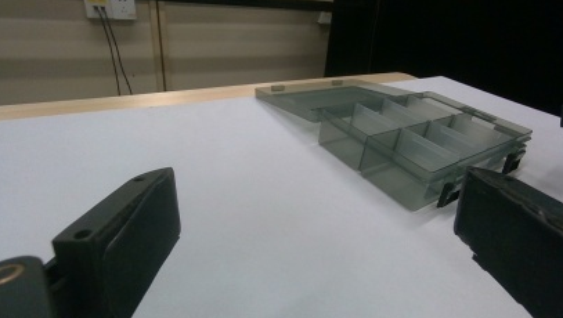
| the box at (414, 143) distance to camera | 11.0 in |
| depth of the spot at (100, 40) | 47.6 in |
| depth at the spot at (350, 206) | 9.6 in |
| the spot at (204, 140) z-depth | 12.1 in |
